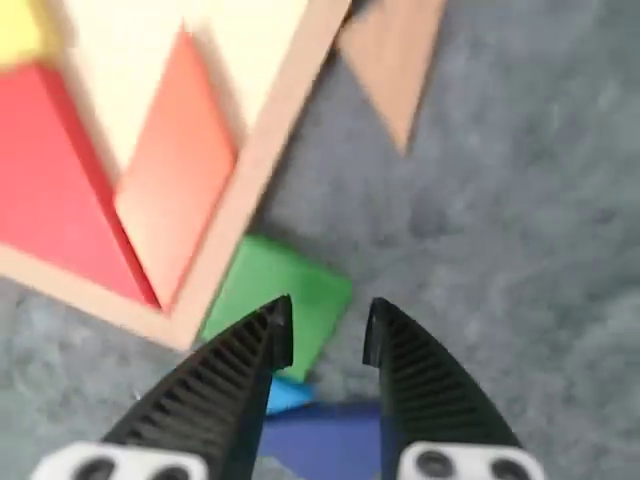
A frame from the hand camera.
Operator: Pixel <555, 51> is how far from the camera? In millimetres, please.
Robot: 123 millimeters
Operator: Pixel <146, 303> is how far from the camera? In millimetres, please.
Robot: 132 millimeters
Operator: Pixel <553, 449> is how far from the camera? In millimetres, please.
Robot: 156 millimeters
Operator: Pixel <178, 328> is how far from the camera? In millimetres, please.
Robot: 135 millimeters
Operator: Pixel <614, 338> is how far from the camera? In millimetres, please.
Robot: 145 millimeters
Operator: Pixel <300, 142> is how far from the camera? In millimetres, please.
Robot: 131 millimeters
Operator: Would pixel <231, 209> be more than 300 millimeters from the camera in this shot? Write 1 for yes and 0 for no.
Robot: 0
